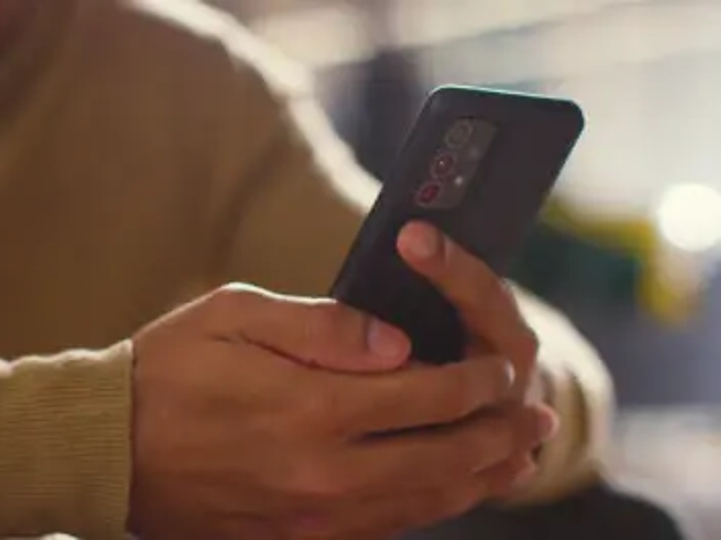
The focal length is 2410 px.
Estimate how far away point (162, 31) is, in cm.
149.4
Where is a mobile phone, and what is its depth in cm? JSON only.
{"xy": [459, 197], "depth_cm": 111.6}
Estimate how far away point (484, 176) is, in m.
1.12
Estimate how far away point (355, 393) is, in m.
1.10
